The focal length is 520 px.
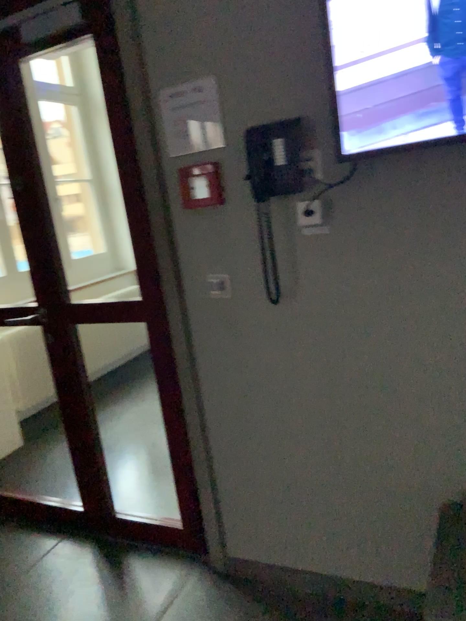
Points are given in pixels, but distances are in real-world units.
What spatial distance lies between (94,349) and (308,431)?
10.2 ft

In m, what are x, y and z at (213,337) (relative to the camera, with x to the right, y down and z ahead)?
(-0.06, 0.12, 1.84)

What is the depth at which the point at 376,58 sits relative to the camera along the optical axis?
1.34m

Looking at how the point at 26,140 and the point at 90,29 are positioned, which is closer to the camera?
the point at 90,29

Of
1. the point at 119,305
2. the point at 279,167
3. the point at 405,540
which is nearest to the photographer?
the point at 279,167

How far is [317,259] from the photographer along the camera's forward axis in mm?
1607

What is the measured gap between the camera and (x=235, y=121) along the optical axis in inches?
63.5

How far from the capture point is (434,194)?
1.41 m

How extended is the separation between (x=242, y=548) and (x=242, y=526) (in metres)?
0.10

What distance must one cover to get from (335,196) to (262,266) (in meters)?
0.33

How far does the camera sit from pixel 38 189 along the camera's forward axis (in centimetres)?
214

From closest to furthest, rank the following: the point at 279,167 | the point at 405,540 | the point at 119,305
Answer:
the point at 279,167, the point at 405,540, the point at 119,305

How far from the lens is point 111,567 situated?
2.16 m

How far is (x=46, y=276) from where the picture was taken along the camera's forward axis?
220 centimetres

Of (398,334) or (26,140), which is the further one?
(26,140)

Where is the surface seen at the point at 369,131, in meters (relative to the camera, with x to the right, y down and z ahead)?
(0.37, -0.46, 1.39)

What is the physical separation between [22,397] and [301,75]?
3147 mm

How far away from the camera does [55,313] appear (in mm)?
2189

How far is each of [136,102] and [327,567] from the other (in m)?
1.77

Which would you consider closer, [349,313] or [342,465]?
[349,313]

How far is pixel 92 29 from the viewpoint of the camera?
1.69 metres

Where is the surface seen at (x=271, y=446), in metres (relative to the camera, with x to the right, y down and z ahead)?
(0.14, 0.51, 1.85)

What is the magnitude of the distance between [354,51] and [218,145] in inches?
19.3
